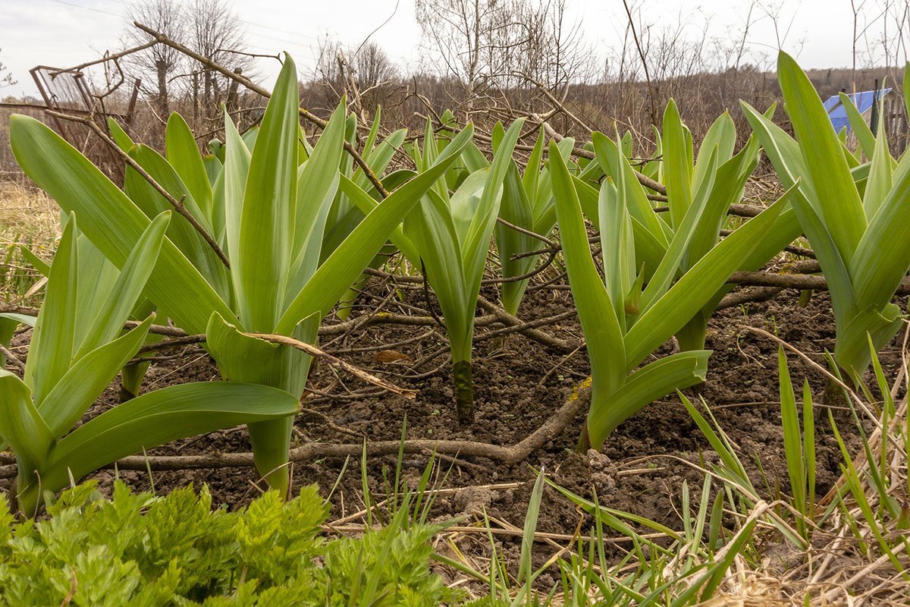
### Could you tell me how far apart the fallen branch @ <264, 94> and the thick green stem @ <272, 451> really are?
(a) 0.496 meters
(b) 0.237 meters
a

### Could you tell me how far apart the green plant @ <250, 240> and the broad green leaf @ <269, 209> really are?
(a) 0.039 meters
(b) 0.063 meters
a

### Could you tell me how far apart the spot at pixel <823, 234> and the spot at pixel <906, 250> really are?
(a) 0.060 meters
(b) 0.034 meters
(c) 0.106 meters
c

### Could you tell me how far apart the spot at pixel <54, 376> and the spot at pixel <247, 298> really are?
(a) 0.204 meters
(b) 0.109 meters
a

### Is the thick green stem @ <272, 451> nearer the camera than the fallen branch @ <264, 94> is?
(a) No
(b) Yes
b

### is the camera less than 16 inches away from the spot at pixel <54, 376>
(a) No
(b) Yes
a

